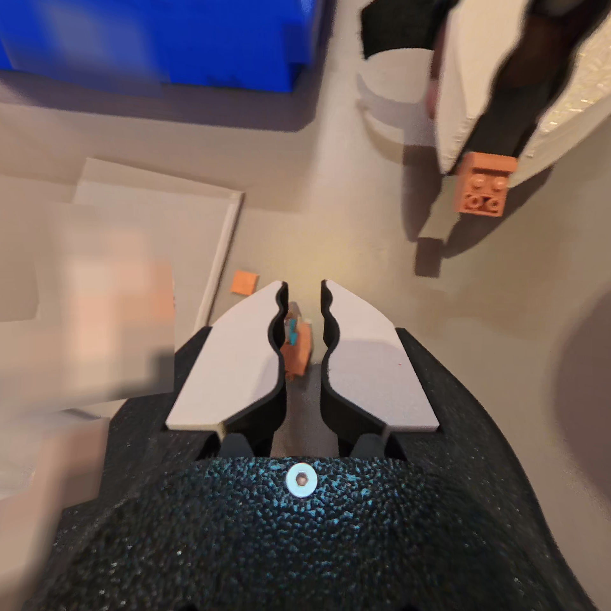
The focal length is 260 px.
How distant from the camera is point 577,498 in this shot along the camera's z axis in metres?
0.15

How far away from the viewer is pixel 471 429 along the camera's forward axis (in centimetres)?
6.2

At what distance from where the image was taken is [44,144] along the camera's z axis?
0.20 meters

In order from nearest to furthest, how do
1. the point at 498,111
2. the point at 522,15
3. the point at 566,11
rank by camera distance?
the point at 522,15 → the point at 566,11 → the point at 498,111

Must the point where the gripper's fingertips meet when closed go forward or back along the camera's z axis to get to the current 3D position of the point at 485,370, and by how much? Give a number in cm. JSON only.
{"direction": "forward", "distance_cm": 2.2}

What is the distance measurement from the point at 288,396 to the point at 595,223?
23.0 cm

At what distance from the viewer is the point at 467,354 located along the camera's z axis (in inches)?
6.55

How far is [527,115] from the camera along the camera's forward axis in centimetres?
17.4

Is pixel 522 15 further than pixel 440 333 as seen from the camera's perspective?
No

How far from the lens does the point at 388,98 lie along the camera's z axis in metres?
0.18

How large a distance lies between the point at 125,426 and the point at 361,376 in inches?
2.43

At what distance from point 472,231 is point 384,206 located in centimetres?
6.0

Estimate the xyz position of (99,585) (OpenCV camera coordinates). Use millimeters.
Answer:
(-30, 41, 37)

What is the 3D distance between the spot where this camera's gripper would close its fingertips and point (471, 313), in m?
0.11

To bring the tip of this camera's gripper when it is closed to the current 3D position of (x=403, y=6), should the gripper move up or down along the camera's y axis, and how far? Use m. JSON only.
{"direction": "up", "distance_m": 0.144}

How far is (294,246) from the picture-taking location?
0.595 ft

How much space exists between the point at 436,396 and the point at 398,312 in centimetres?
10.8

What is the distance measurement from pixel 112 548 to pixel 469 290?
196 mm

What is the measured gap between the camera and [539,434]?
15.9 centimetres

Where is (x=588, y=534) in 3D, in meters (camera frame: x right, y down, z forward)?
(0.168, 0.136, 0.152)

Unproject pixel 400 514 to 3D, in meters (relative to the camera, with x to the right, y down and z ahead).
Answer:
(0.017, 0.036, 0.045)

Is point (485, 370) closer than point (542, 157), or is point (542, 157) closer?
point (542, 157)

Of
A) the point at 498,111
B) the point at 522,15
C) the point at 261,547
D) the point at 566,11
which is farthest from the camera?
the point at 498,111

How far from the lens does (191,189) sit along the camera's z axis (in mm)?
188

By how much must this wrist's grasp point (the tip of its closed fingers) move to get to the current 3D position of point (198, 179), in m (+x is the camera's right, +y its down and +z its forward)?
(-0.079, -0.083, 0.048)

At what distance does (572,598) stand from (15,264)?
0.32 metres

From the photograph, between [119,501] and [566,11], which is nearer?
[119,501]
